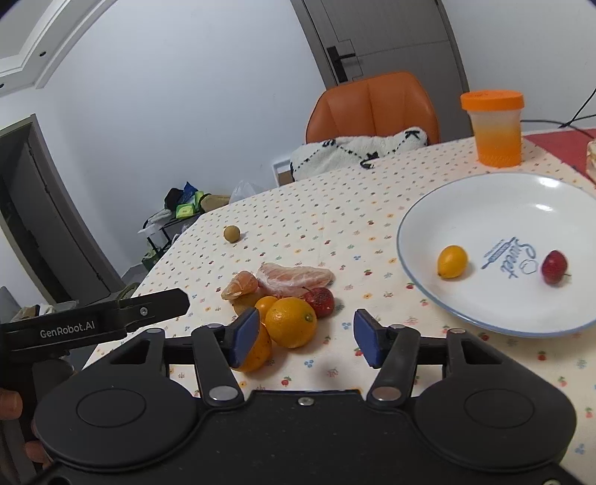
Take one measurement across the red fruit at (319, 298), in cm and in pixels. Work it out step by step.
True size ≈ 2.7 cm
Edges: (311, 288), (331, 314)
Size in pixels = sqrt((331 - 311)^2 + (314 - 288)^2) = 33 px
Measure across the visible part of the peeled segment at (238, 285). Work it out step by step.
True size ≈ 3.6 cm
Edges: (221, 292), (256, 278)
Size in pixels = sqrt((256 - 221)^2 + (292 - 278)^2) = 38 px
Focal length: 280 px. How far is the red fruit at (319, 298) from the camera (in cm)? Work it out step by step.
Distance = focal length * true size / size in pixels = 280 * 2.7 / 33 = 22.9 cm
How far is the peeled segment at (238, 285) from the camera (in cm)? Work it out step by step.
Distance = focal length * true size / size in pixels = 280 * 3.6 / 38 = 26.5 cm
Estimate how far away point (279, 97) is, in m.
1.540
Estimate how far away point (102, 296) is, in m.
2.401
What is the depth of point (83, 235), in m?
2.057
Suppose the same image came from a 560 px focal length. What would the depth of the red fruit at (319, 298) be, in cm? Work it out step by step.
Distance = focal length * true size / size in pixels = 560 * 2.7 / 33 = 45.8 cm
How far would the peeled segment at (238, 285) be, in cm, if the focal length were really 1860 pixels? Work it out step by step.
Distance = focal length * true size / size in pixels = 1860 * 3.6 / 38 = 176.2 cm
